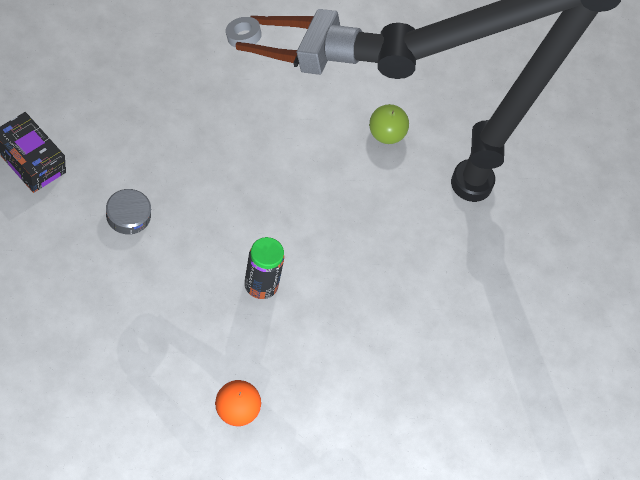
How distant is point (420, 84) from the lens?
2.826 metres

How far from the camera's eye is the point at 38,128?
101.62 inches

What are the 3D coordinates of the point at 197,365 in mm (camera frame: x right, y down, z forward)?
(-222, 227, 2450)

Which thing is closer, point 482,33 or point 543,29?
point 482,33

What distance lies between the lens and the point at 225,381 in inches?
96.13

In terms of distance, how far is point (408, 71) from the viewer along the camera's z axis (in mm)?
2272

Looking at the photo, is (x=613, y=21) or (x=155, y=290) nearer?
(x=155, y=290)

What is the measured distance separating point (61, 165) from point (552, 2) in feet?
3.239

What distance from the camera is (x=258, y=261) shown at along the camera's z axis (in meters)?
2.419

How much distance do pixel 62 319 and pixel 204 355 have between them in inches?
10.50

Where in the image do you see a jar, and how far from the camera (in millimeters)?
[264,268], 2427 millimeters

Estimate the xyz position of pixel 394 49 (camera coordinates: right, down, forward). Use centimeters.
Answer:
(12.4, -31.6, 224.5)

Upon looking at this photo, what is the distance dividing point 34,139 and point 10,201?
0.126 meters

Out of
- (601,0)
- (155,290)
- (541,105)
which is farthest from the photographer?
(541,105)

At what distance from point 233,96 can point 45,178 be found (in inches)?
16.82

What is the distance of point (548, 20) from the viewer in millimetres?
2955

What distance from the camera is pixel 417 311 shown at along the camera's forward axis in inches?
100.82

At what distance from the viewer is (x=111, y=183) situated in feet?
8.581
